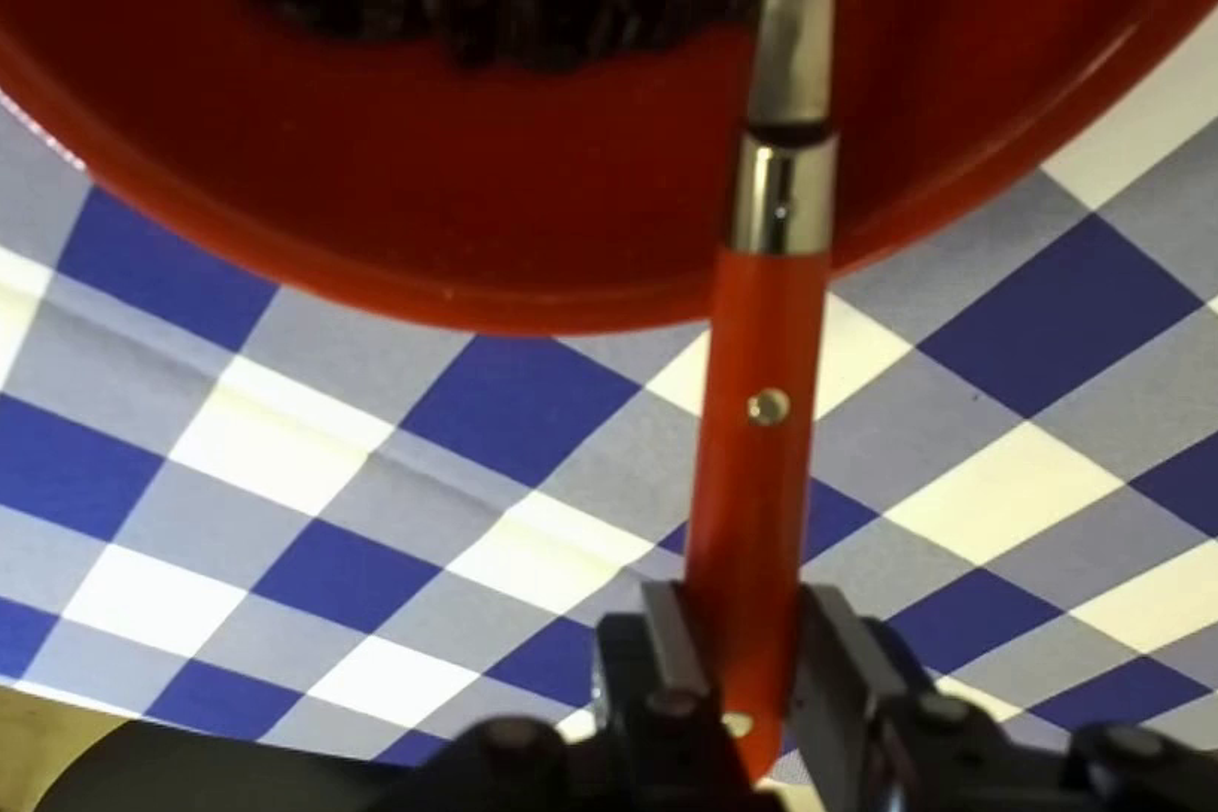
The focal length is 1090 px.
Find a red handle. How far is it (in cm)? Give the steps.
Location: (769, 289)
Edges: (730, 711), (771, 256)
Span in the image = sqrt((771 - 730)^2 + (711 - 256)^2) = 457 px
Physical span: about 6.4 cm
Depth = focal length * physical span / span in the image = 1090 * 6.4 / 457 = 15.3 cm
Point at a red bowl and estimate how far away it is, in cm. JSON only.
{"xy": [492, 200], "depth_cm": 16.7}
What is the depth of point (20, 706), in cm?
206.0
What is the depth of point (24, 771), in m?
2.291
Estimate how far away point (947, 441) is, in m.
0.266
